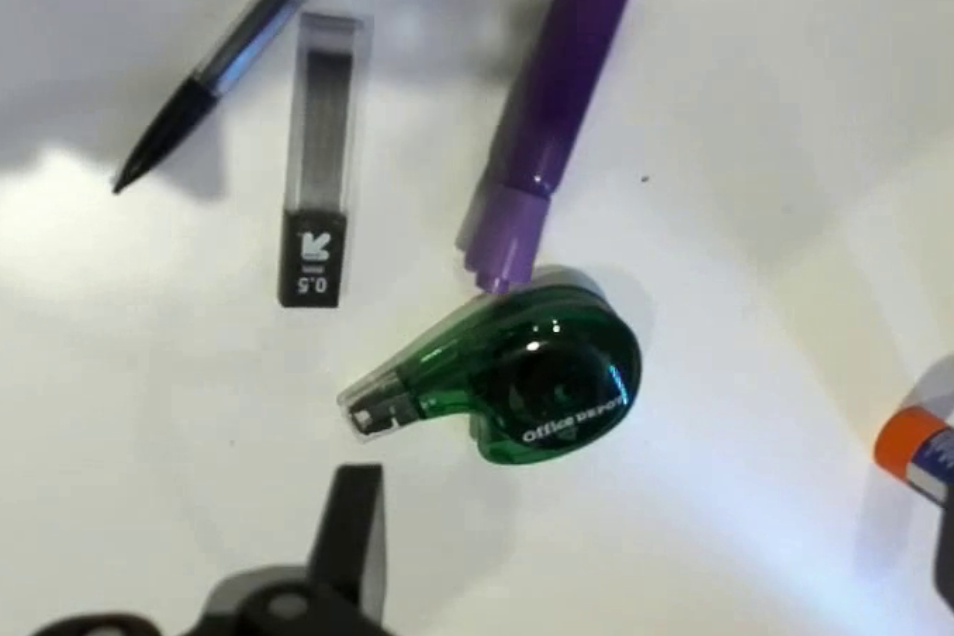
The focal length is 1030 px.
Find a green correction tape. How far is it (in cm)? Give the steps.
Position in the image: (549, 372)
Endpoints: (453, 311), (540, 462)
Size in the image = √((540 − 453)² + (462 − 311)²) = 174 px
Actual size ≈ 5.4 cm
Depth = focal length × actual size / size in the image = 1030 × 5.4 / 174 = 32.0 cm
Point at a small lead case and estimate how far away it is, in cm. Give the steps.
Position in the image: (317, 161)
Endpoints: (309, 307), (331, 16)
Size in the image = √((331 − 309)² + (307 − 16)²) = 292 px
Actual size ≈ 7.1 cm
Depth = focal length × actual size / size in the image = 1030 × 7.1 / 292 = 25.0 cm
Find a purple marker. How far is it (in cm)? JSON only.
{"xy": [570, 62], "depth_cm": 25.8}
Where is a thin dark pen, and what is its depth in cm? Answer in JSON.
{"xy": [253, 34], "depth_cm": 23.1}
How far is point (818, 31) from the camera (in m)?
0.298
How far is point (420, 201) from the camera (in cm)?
27.2
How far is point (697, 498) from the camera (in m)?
0.373
